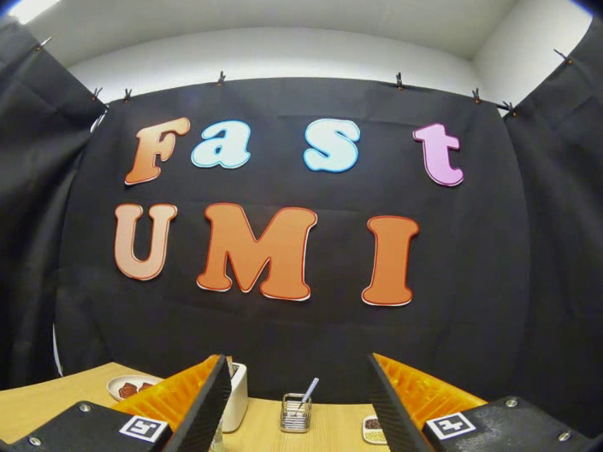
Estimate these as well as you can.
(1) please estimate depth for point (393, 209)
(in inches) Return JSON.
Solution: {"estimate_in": 32.0}
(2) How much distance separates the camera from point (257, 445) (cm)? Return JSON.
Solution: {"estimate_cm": 42.2}
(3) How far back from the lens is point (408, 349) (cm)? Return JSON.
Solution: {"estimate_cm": 69.5}
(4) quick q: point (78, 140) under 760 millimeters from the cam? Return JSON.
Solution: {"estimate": false}
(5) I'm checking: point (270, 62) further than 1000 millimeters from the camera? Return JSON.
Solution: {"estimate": true}
